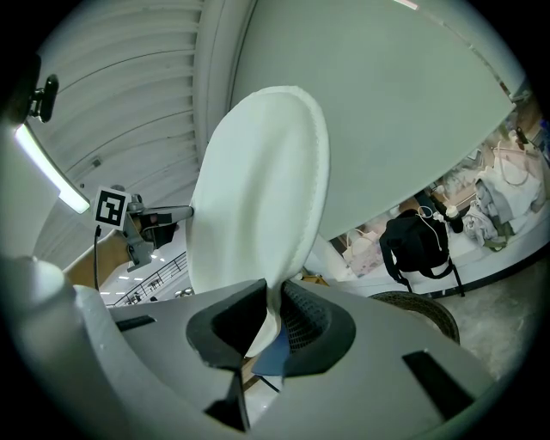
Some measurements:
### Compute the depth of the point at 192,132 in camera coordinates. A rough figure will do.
141 cm

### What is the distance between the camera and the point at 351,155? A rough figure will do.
68 cm

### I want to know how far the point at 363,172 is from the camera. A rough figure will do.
68 cm

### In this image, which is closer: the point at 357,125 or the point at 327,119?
The point at 357,125

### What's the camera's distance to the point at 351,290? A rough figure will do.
102 cm

